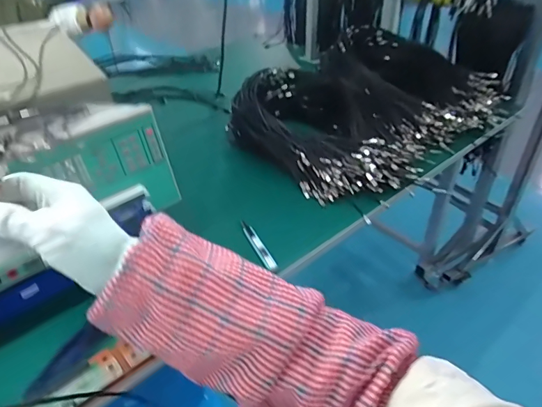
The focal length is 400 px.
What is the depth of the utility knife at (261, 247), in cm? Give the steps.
Opposite edges: (241, 221), (275, 272)
Actual size across the view ≈ 11.4 cm
Apparent size = √((275 − 241)² + (272 − 221)²) = 61 px
Depth = focal length × actual size / apparent size = 400 × 11.4 / 61 = 74.8 cm
